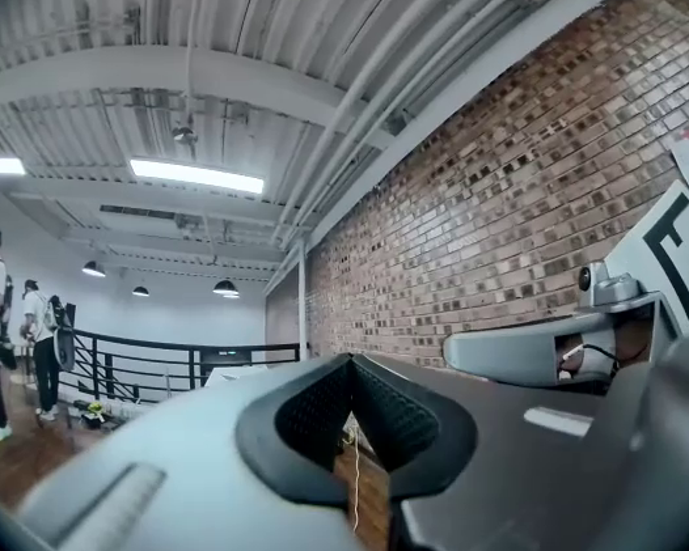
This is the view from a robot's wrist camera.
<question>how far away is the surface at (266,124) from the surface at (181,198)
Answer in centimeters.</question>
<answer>162.4 centimeters.</answer>
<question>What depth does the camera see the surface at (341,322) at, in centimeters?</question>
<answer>199.1 centimeters.</answer>
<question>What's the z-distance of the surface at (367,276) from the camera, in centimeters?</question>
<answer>163.6 centimeters.</answer>
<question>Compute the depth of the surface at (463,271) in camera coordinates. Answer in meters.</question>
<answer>0.864 meters.</answer>
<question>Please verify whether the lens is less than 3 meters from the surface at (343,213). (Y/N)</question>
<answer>Y.</answer>
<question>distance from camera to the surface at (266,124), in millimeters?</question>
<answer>1479 millimeters.</answer>
